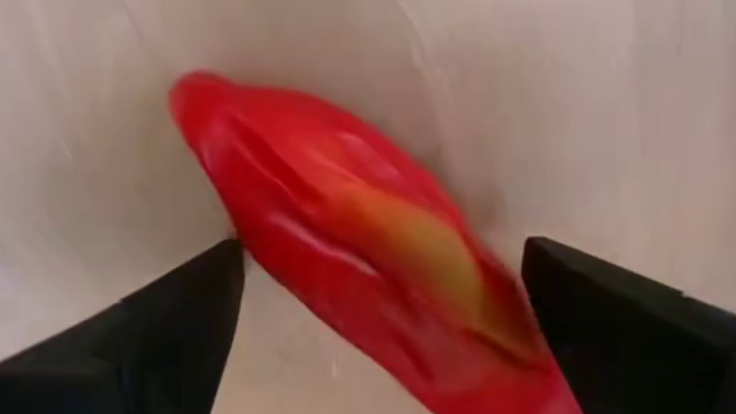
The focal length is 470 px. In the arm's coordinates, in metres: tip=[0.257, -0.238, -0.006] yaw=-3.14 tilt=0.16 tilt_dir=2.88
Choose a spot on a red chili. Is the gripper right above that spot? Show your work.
Red chili: pixel (365, 253)
Spot straight below the gripper: (385, 267)
Offset right in the image ≈ -0.007 m
Offset up in the image ≈ 0.011 m
Image right, in the arm's axes = (cos(yaw), sin(yaw)) = (cos(-3.14), sin(-3.14)) = (-1.000, -0.002)
Image up, in the arm's axes = (-sin(yaw), cos(yaw)) = (0.002, -1.000)
Move = offset right × image right + offset up × image up = -0.007 × (-1.000, -0.002) + 0.011 × (0.002, -1.000) = (0.007, -0.011) m
Target = tip + move = (0.257, -0.238) + (0.007, -0.011) = (0.264, -0.249) m
Length of the move = √(0.007² + (-0.011)²) = 0.013 m
Lined up (within 0.02 m)? 0.013 < 0.02, so yes
